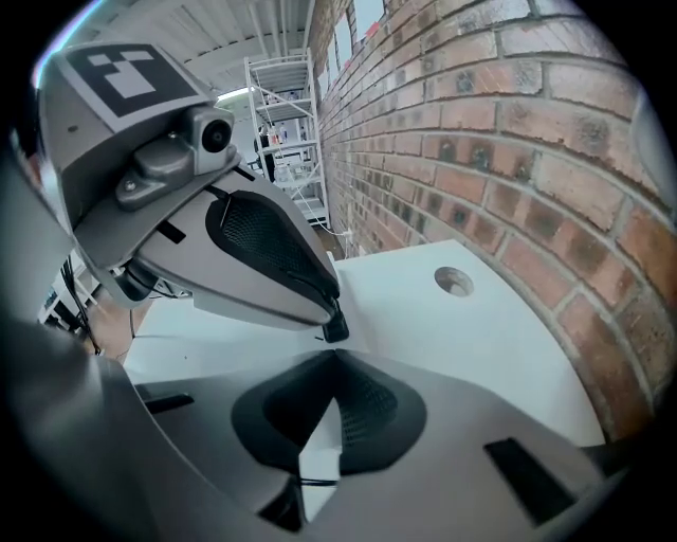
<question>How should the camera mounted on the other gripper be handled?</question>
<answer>Gently, without touching the lens.</answer>
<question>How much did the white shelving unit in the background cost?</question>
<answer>Can't tell from the photo.</answer>
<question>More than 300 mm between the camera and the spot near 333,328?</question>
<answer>No</answer>
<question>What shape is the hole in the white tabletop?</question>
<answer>The hole in the tabletop is round.</answer>
